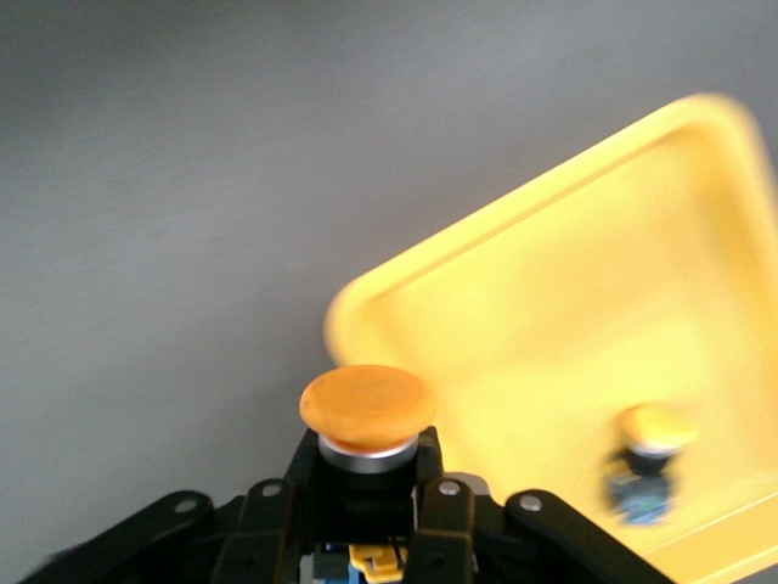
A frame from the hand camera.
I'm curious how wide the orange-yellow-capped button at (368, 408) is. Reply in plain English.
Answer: About 0.039 m.
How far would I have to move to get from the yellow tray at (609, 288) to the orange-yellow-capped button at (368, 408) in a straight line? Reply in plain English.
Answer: It's about 0.232 m.
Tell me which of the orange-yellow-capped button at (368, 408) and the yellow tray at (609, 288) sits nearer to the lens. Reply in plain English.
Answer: The orange-yellow-capped button.
